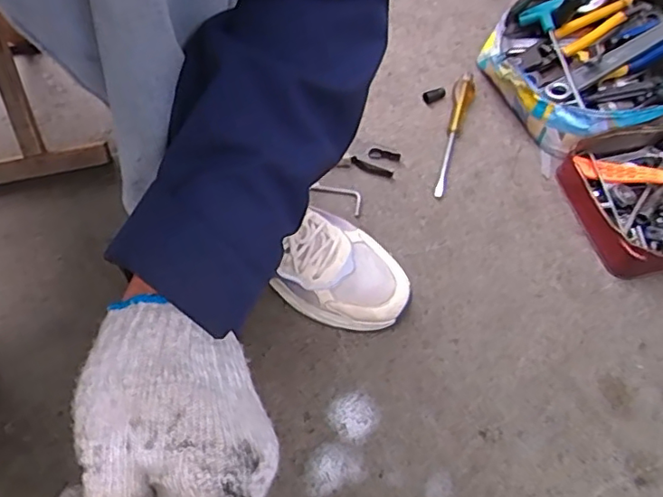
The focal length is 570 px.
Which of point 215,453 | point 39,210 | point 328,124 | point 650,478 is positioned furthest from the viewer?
point 39,210

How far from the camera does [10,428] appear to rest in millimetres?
518

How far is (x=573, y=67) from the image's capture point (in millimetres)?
735

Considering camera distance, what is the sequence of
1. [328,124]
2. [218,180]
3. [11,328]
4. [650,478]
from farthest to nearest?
[11,328], [650,478], [328,124], [218,180]

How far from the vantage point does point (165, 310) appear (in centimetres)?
25.4

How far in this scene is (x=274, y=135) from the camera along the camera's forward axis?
28.7 centimetres

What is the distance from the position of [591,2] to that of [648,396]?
527 mm

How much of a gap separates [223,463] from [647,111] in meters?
0.661

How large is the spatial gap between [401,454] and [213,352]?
1.051 ft

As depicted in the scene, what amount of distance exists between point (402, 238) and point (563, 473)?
27.6 centimetres

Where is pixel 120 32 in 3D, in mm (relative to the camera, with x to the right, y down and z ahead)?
(-93, -95, 251)

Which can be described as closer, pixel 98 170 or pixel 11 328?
pixel 11 328

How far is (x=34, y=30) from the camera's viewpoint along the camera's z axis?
1.000 feet

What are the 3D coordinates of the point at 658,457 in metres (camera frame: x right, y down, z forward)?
(0.292, 0.187, 0.518)

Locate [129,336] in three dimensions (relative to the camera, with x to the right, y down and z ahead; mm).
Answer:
(-88, 38, 246)

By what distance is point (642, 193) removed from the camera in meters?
0.637

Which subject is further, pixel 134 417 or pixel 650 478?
pixel 650 478

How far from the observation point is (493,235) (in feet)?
2.118

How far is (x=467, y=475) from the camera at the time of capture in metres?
0.500

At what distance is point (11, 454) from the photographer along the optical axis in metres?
0.507

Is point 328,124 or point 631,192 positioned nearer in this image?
point 328,124

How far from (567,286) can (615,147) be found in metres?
0.214

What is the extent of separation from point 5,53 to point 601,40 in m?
0.720
